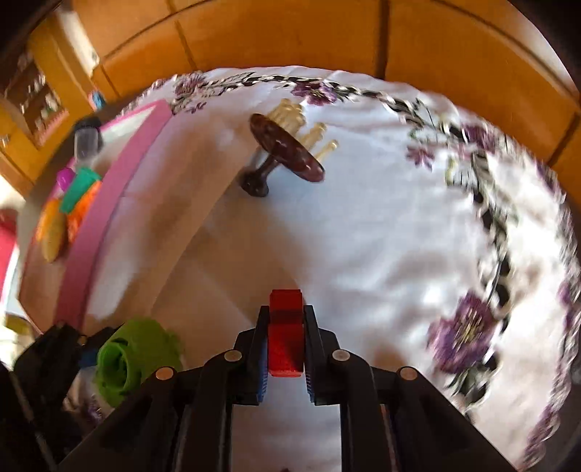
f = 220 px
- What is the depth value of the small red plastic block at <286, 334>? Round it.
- 0.10 m.
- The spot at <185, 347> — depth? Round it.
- 0.12 m.
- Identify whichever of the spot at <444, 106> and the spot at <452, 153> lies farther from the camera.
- The spot at <444, 106>.
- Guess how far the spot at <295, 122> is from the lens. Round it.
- 0.12 m.
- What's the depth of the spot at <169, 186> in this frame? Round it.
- 0.17 m.
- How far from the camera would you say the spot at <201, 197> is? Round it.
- 0.16 m.
